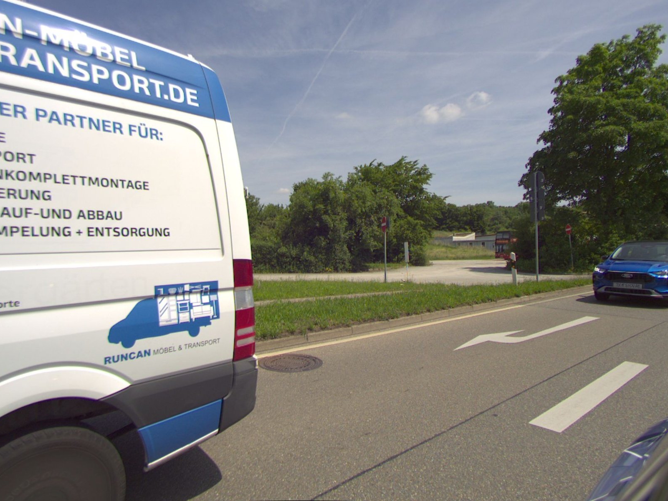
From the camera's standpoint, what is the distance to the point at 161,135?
7.24ft

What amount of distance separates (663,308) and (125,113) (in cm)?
1233

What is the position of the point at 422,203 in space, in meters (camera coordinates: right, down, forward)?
(8.03, -4.14, 38.79)

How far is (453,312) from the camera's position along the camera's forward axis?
30.6 ft

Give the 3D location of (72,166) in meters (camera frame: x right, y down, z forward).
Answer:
(-1.24, -0.38, 1.87)

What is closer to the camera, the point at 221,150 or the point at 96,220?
the point at 96,220

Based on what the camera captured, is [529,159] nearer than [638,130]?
No

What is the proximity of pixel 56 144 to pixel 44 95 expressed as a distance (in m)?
0.25

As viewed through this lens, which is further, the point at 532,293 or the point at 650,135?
the point at 650,135

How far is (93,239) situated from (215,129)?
960 millimetres

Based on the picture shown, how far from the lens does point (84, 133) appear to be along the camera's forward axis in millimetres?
1927

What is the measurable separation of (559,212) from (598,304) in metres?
17.8

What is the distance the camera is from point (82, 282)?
1827mm

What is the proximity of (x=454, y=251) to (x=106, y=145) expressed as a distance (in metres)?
73.4

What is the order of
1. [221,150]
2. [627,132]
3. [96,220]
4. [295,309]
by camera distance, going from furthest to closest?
[627,132], [295,309], [221,150], [96,220]

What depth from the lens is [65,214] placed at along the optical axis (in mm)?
1827

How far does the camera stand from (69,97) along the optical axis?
1.89 metres

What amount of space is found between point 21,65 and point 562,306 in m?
11.3

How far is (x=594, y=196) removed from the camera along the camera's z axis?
86.8 feet

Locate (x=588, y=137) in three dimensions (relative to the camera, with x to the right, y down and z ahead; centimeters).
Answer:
(1444, -624, 2475)

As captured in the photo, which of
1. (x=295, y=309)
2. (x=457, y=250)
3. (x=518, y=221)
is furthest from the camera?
(x=457, y=250)

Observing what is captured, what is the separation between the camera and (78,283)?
5.97 ft

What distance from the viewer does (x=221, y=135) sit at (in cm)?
249
